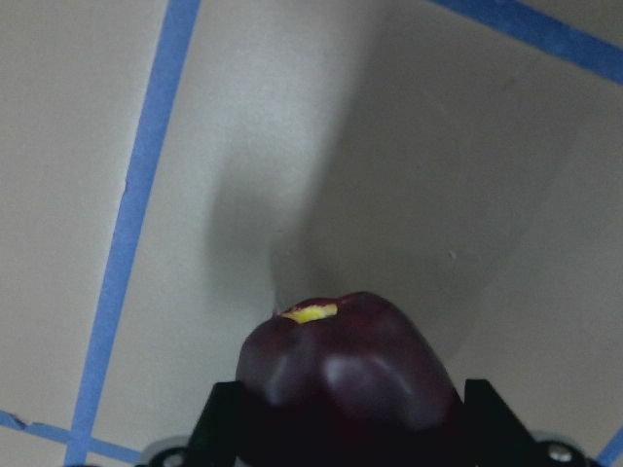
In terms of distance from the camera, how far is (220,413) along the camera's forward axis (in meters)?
0.13

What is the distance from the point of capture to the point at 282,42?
0.518 ft

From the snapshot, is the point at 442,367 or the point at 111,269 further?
the point at 111,269

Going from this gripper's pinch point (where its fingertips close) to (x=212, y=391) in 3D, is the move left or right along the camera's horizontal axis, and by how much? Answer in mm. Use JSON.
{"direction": "left", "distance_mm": 44}

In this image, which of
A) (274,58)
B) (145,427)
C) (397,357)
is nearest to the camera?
(397,357)

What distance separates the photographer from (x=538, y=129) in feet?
0.55

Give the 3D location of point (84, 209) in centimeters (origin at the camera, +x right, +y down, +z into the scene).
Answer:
(-9.5, -0.9, 18.4)

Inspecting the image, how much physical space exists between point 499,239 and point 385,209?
0.05m

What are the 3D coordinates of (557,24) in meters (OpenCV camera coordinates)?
(0.083, -0.072, 0.154)

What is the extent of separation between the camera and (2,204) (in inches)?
7.27

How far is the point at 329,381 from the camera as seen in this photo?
0.429 feet

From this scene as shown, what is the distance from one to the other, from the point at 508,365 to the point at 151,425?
0.580ft

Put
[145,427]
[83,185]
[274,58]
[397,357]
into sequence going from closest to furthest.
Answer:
[397,357] → [274,58] → [83,185] → [145,427]

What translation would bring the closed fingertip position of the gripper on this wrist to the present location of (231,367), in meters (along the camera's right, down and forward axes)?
(-0.052, 0.005, 0.052)

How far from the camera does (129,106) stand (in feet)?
0.55

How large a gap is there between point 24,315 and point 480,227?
20.3 centimetres

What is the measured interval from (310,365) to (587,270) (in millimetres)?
131

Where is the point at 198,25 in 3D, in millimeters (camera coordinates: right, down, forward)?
(-41, -72, 157)

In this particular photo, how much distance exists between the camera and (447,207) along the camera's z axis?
0.588ft

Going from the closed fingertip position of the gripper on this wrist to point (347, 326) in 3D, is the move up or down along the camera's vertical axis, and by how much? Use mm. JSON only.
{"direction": "up", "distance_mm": 30}

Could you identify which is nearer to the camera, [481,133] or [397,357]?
[397,357]

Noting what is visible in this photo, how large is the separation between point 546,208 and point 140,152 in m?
0.16

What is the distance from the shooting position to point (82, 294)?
19.9 cm

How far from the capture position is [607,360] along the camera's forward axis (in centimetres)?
20.6

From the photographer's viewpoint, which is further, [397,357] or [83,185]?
[83,185]

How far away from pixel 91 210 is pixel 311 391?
119mm

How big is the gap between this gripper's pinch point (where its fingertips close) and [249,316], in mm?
62
